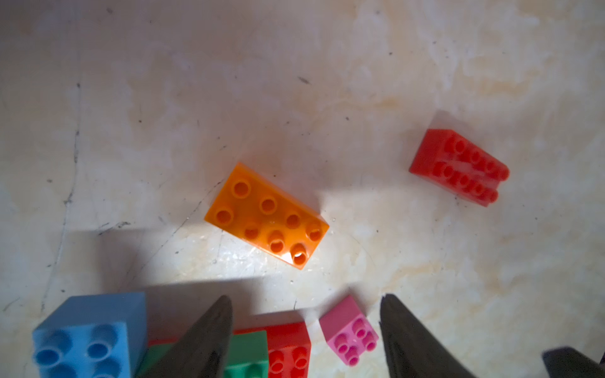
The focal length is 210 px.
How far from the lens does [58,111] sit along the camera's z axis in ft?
0.322

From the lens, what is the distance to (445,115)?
0.496 ft

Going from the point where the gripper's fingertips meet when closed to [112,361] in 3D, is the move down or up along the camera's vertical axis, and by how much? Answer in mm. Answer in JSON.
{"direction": "down", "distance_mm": 23}

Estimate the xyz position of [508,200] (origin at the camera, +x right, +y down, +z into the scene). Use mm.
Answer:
(179, 11, 187)

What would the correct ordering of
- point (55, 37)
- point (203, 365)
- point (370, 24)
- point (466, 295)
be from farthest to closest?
1. point (466, 295)
2. point (370, 24)
3. point (55, 37)
4. point (203, 365)

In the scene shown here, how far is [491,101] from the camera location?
15.9cm

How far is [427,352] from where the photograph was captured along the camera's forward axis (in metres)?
0.064

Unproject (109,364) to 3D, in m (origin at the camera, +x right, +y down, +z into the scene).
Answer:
(-0.087, 0.074, 0.094)

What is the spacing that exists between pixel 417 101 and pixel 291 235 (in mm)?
118

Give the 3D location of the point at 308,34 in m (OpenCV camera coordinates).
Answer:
(0.002, -0.079, 0.117)

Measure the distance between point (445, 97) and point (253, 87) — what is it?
0.428 feet

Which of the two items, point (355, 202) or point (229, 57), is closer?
point (229, 57)

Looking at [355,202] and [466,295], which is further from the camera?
[466,295]

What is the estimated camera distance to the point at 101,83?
100 mm

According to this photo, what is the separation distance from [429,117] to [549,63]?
0.113m

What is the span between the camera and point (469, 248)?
0.189 m

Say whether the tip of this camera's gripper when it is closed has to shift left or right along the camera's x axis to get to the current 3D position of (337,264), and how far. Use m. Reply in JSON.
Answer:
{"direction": "right", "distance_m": 0.023}

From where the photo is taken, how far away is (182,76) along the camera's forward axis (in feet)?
0.351

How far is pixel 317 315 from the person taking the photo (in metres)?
0.163

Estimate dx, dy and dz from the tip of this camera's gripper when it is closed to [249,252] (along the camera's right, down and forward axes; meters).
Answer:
(-0.036, -0.011, 0.043)

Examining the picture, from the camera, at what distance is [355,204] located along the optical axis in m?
0.149

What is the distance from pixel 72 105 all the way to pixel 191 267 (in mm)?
96

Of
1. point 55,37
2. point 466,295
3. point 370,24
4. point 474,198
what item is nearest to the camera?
point 55,37

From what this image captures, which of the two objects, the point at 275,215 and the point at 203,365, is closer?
the point at 203,365

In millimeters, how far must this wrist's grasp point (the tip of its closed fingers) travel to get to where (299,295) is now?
65

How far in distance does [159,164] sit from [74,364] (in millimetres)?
87

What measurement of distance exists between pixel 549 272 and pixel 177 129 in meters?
0.372
